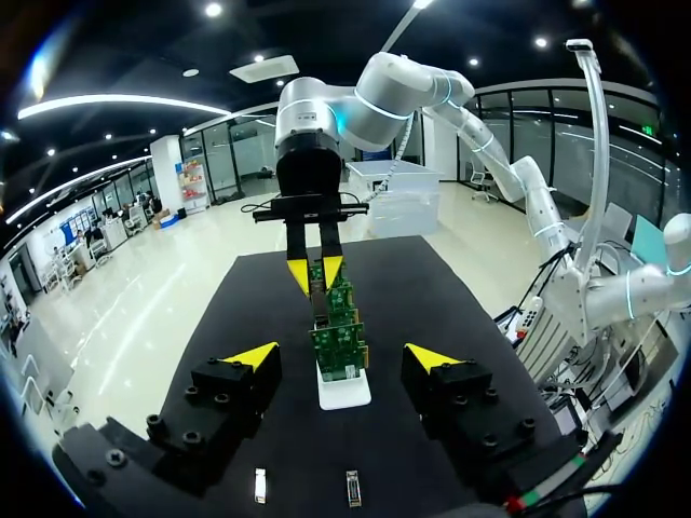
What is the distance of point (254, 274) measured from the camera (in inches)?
26.42

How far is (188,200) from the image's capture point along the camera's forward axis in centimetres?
466.0

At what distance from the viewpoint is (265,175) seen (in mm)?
281

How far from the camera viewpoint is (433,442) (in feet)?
0.745

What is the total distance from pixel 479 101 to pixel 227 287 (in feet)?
19.612

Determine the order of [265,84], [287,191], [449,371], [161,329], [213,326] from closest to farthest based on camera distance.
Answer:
[449,371] → [287,191] → [213,326] → [161,329] → [265,84]

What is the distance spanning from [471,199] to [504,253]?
2640mm

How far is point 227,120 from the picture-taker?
14.471 feet

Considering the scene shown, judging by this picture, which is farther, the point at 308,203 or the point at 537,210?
the point at 537,210

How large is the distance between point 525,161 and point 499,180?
0.444 feet

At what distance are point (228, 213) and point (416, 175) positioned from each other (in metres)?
4.007

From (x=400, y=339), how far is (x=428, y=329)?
0.064m

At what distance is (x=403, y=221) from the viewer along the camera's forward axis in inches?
103.21

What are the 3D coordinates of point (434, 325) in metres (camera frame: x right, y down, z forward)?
(0.180, 0.130, 0.437)

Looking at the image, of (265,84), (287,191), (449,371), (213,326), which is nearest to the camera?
(449,371)

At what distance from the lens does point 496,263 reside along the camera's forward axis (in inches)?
82.51

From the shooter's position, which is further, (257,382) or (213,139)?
(213,139)

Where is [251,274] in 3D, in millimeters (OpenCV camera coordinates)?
(-306, 37, 672)

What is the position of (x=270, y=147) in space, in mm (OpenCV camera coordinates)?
(-1939, -2896, 4934)

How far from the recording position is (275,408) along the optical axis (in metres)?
0.297

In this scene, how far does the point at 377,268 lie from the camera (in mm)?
657

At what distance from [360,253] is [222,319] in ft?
1.543

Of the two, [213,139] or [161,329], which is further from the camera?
[213,139]
